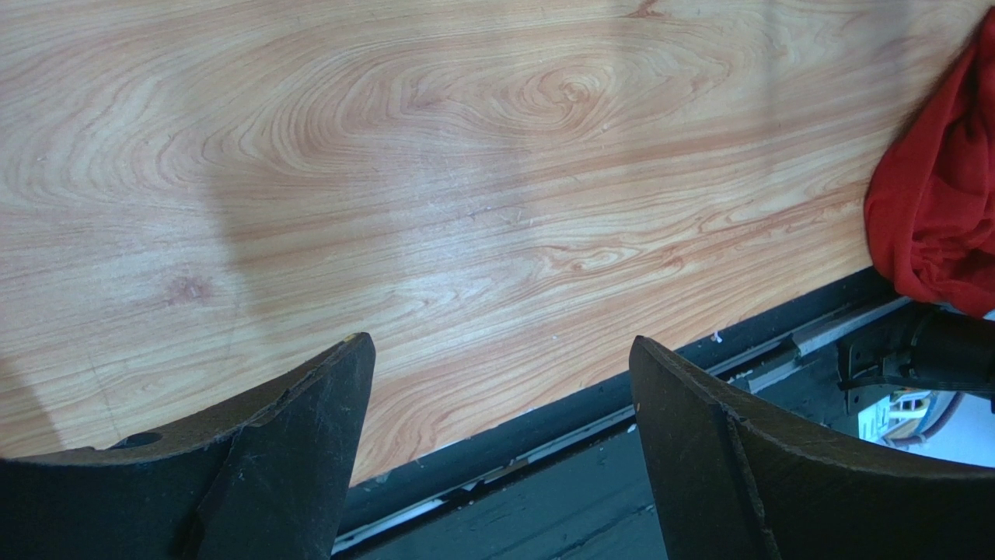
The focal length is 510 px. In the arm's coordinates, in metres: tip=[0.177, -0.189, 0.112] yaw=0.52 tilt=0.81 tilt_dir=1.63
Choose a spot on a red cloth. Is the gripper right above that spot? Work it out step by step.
Red cloth: at (930, 197)
Going straight down, the gripper lands at: (410, 290)
Error right in the picture ≈ 0.393 m
Error up in the picture ≈ 0.050 m
Picture right, in the arm's axes = (cos(yaw), sin(yaw)) = (cos(0.52), sin(0.52)) = (0.868, 0.497)
Picture up, in the arm's axes = (-sin(yaw), cos(yaw)) = (-0.497, 0.868)
Move = error right * picture right + error up * picture up = 0.393 * (0.868, 0.497) + 0.050 * (-0.497, 0.868) = (0.316, 0.239) m
New position = tip + move = (0.177, -0.189) + (0.316, 0.239) = (0.493, 0.050) m
Distance to move = sqrt(0.316^2 + 0.239^2) = 0.396 m
Lined up (within 0.02 m)? 0.396 >= 0.02, so no
